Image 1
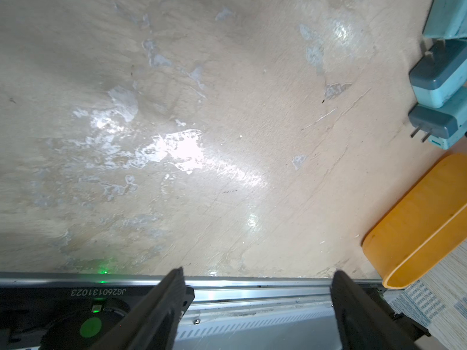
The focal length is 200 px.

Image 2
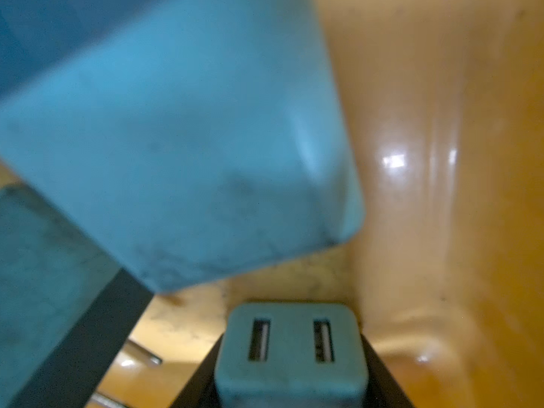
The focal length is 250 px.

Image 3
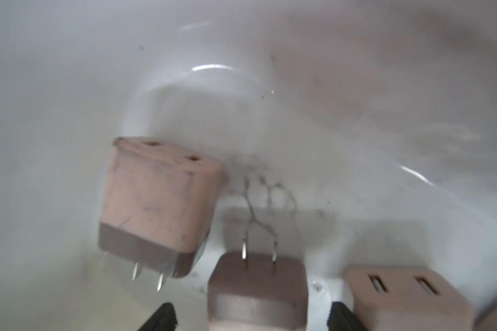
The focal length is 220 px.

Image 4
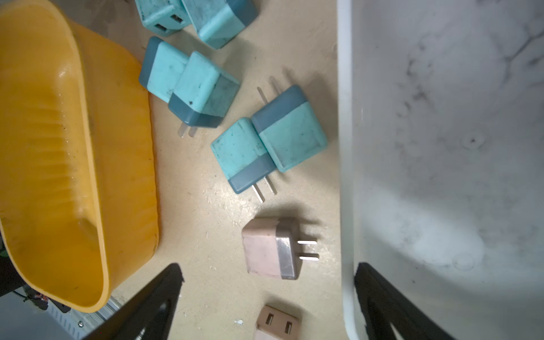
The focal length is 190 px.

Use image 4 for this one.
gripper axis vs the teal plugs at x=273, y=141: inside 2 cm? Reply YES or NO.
NO.
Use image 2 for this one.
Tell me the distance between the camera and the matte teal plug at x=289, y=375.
7.1 cm.
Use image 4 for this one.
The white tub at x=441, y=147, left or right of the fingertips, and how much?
Looks like 11.6 cm to the right.
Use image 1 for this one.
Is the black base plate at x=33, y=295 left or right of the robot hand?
left
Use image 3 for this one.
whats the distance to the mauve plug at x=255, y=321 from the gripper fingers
approx 0.9 cm
